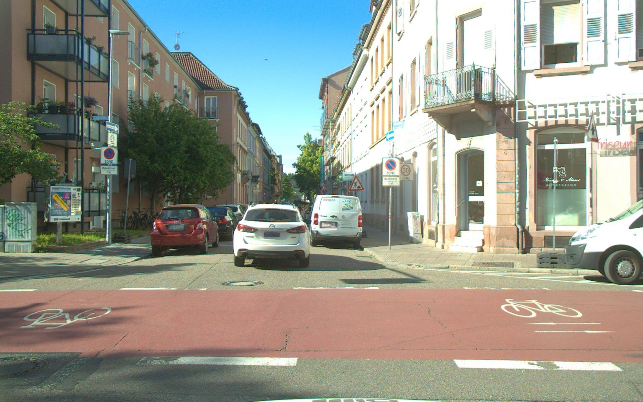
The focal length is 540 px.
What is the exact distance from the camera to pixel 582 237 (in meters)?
10.8

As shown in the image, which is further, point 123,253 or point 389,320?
point 123,253

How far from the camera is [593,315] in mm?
7005

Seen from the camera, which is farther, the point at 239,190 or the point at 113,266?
the point at 239,190

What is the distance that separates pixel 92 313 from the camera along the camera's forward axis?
7.27m

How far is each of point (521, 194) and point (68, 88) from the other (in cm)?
1926

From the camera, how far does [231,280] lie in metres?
10.5

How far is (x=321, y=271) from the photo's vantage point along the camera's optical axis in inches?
473

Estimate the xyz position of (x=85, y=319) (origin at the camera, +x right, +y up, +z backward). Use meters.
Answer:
(-3.08, -1.48, -6.90)

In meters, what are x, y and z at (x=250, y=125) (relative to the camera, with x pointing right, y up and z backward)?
(-10.58, 9.53, -75.29)

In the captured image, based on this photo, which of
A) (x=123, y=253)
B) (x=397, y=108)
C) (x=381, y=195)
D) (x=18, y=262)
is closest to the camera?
(x=18, y=262)

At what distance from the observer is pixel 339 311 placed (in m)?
7.41

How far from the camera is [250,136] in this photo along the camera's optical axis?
7763 cm

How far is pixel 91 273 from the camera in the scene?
11.9 m

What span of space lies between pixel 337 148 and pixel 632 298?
188 feet

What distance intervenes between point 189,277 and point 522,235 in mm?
9652

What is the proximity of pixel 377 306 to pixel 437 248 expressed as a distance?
10.1 metres

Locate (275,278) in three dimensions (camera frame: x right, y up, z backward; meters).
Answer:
(-1.03, -1.54, -10.86)

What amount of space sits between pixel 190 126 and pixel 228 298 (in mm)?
23273

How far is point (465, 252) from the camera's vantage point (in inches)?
628

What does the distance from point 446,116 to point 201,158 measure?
53.8ft

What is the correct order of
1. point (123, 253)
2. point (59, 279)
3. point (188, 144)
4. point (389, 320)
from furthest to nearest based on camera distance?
point (188, 144) > point (123, 253) > point (59, 279) > point (389, 320)

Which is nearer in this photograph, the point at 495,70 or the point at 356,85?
the point at 495,70
